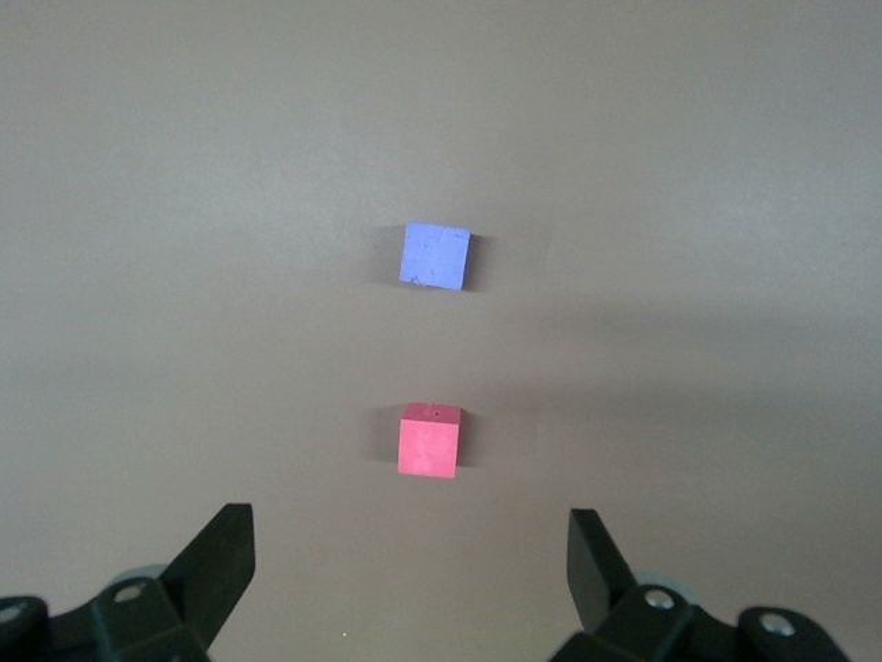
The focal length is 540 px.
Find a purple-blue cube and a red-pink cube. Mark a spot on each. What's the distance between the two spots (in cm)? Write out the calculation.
Purple-blue cube: at (436, 257), depth ≈ 51.9 cm
Red-pink cube: at (427, 443), depth ≈ 55.0 cm
Gap across the image ≈ 18.7 cm
Depth gap = 55.0 - 51.9 = 3.1 cm
Straight-line distance = √(gap across the image² + depth gap²) = √(18.7² + 3.1²) = 19.0 cm
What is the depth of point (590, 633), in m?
0.091
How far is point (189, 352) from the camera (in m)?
0.608
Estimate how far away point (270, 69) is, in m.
0.555
